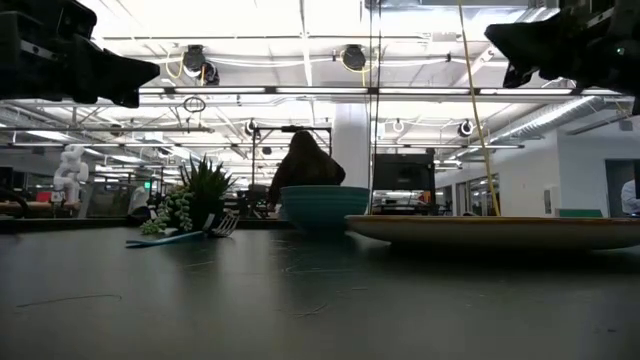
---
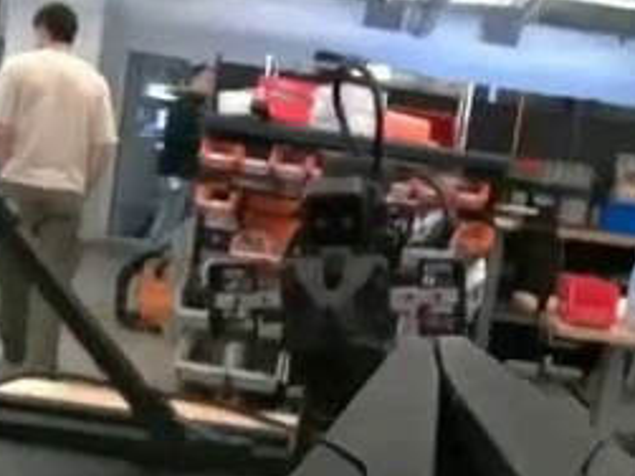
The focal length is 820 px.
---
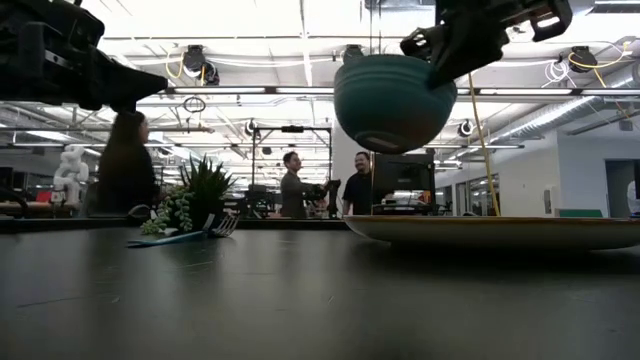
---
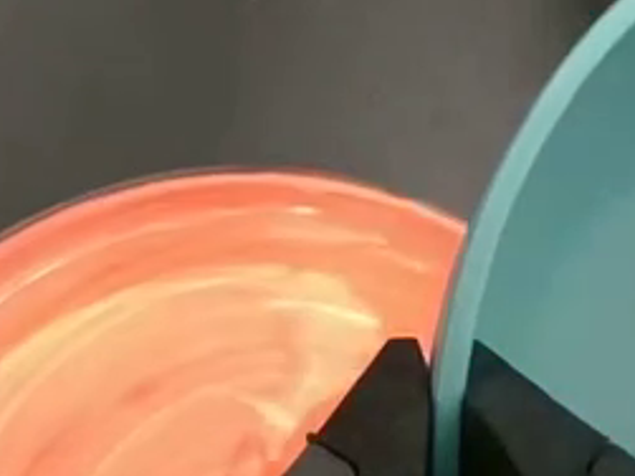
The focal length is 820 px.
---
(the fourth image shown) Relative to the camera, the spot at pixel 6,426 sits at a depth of 0.24m.
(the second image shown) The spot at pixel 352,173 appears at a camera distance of 0.64m.
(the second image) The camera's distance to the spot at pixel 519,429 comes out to 0.08m.
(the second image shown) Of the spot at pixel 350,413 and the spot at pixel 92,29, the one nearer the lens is the spot at pixel 350,413.
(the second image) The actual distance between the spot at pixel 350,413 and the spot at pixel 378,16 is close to 4.69m.
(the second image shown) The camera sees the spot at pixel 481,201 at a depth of 2.35m.
